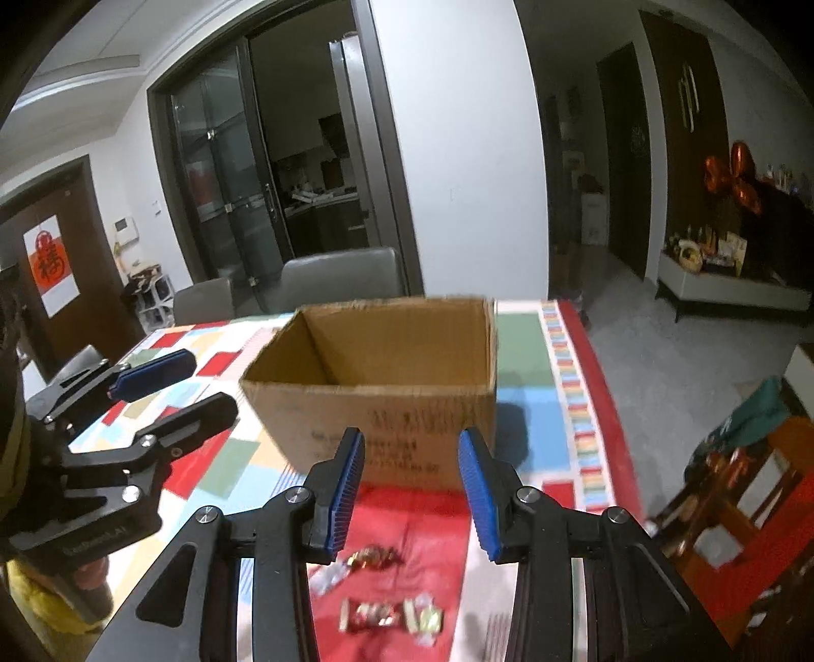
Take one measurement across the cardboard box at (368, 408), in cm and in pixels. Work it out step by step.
Physical size ≈ 20.0 cm
Opposite edges: (368, 301), (368, 481)
Size in pixels = 481 - 301 = 180 px
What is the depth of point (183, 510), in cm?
30.7
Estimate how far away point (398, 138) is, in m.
1.100
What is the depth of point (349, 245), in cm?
348.9
